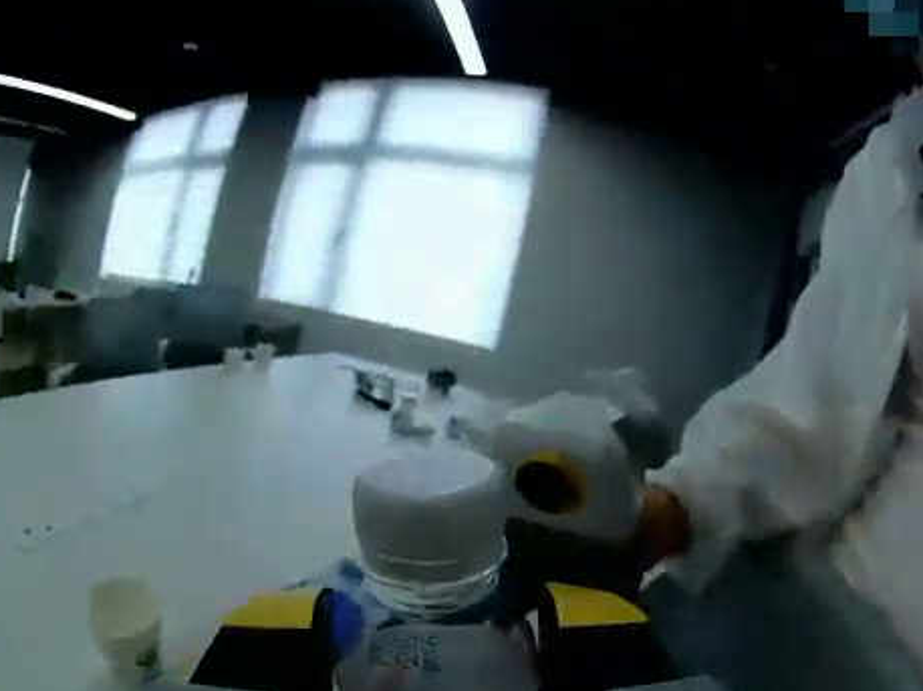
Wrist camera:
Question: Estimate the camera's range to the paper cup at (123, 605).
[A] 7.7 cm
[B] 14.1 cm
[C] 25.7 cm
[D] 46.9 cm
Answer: C

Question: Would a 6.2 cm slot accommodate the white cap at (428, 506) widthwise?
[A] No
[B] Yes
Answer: B

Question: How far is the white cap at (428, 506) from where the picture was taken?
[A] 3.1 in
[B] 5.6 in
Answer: A

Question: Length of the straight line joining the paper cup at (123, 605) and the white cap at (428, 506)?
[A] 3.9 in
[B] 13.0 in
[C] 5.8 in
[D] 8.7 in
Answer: B

